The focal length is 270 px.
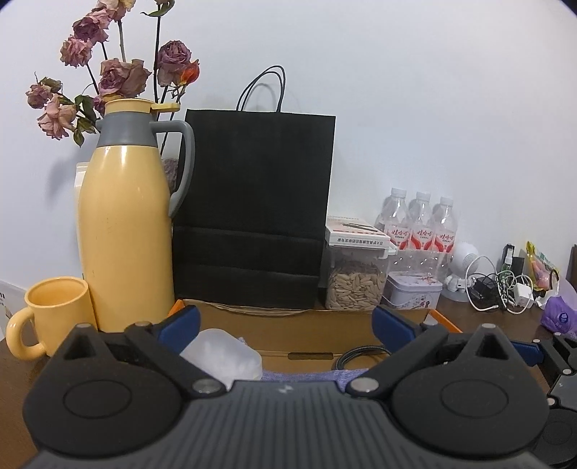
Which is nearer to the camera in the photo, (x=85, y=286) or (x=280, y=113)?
(x=85, y=286)

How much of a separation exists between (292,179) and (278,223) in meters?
0.073

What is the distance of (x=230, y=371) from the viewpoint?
0.180 metres

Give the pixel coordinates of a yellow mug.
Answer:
(54, 314)

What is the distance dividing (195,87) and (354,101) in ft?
1.090

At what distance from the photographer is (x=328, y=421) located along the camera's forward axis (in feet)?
0.154

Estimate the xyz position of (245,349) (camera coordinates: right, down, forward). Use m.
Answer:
(-0.034, 0.087, 0.203)

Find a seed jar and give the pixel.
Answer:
[357, 281]

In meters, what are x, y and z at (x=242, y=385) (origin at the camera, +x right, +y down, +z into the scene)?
(-0.011, 0.036, 0.059)

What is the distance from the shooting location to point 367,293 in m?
0.441

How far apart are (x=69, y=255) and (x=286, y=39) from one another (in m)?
0.746

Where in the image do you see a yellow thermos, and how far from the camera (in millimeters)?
[126,224], 280 millimeters

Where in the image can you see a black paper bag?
(252,217)

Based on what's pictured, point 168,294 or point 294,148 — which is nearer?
point 168,294

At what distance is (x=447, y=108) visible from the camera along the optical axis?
494mm

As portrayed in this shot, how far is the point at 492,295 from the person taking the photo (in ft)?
1.647

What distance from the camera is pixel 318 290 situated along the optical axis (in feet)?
1.598

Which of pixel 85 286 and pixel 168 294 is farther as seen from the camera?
pixel 168 294

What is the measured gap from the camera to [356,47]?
462 millimetres

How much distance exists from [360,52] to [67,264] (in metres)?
0.890

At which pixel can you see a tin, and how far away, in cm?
(413, 294), 44.1 cm

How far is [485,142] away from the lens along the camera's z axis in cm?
51.2
